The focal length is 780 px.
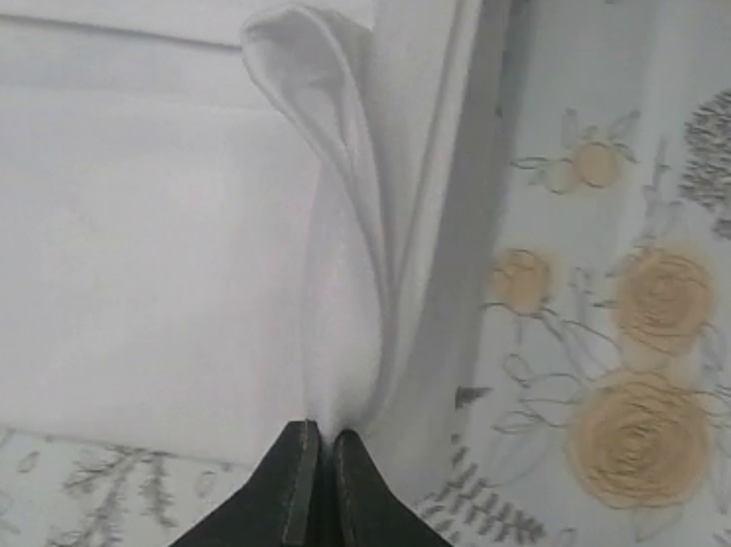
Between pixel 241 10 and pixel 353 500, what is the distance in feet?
0.585

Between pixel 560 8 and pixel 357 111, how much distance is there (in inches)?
3.98

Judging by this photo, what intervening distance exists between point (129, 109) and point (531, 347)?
0.141m

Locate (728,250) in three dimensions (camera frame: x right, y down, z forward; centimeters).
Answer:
(10.1, -0.6, 22.1)

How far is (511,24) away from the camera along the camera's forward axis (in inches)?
9.06

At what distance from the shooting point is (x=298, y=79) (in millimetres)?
160

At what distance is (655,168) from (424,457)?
0.341 feet

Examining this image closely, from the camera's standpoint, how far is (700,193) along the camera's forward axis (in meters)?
0.222

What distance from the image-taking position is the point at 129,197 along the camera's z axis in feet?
0.784

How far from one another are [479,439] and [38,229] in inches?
5.97

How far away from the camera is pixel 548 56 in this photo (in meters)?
0.229

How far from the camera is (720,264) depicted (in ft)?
0.725

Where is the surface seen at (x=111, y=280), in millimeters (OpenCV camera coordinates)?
(-79, 2, 238)

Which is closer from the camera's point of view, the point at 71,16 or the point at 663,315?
the point at 663,315

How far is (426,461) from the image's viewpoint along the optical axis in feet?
0.690

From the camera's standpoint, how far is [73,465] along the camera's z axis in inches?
9.33

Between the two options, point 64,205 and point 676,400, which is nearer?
point 676,400

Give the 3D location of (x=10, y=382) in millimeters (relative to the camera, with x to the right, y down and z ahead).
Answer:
(-114, 35, 240)

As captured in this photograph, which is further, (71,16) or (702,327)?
(71,16)

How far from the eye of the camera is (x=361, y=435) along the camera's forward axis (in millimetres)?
146

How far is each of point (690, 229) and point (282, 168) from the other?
4.65 inches
